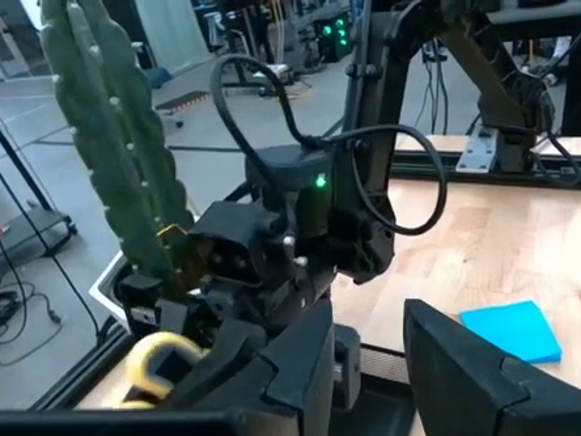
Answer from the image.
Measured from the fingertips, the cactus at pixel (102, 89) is 26 centimeters away.
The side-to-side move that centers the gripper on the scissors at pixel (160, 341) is 11 centimeters to the left.
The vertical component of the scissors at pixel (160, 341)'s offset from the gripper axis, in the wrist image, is 9 centimeters down.
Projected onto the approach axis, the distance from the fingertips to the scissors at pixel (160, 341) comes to 12 centimeters.
